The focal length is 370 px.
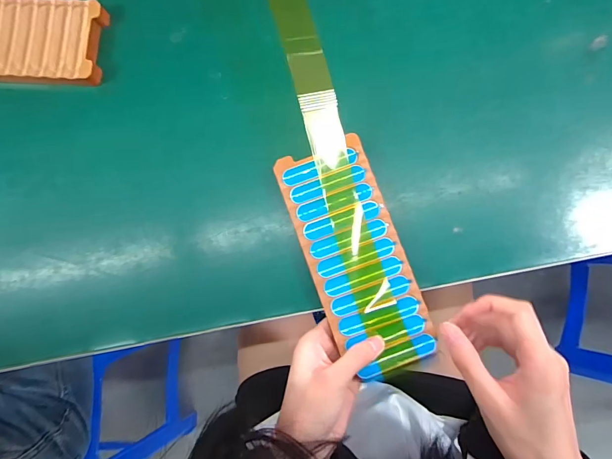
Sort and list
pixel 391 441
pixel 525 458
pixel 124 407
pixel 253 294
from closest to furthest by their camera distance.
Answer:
pixel 525 458
pixel 253 294
pixel 391 441
pixel 124 407

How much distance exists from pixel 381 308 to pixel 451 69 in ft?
0.699

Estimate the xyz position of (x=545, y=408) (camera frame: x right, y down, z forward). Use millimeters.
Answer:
(142, 106, 218)

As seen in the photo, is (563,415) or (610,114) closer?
(563,415)

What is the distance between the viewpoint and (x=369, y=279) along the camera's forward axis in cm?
28.5

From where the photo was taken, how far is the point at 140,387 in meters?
1.091

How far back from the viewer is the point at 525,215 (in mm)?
305

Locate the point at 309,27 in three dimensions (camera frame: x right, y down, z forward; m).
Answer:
(0.003, -0.154, 0.279)

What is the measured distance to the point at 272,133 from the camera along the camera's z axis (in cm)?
32.3

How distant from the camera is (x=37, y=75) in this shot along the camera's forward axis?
1.046ft

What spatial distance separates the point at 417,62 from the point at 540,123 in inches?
4.61

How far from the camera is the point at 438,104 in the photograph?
317 mm

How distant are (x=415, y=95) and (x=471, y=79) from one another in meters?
0.049

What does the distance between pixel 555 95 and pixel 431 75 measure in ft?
0.354

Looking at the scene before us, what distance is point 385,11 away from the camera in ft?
1.067

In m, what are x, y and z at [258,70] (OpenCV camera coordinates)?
(-0.043, -0.143, 0.331)

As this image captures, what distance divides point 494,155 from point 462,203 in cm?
5.0

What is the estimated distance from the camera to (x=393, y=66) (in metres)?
0.320

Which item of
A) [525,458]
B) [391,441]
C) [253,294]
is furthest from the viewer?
[391,441]

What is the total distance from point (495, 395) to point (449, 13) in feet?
1.015

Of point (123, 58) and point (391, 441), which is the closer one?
point (123, 58)

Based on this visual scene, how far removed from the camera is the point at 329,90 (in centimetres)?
27.8

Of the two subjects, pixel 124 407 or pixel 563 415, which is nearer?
pixel 563 415
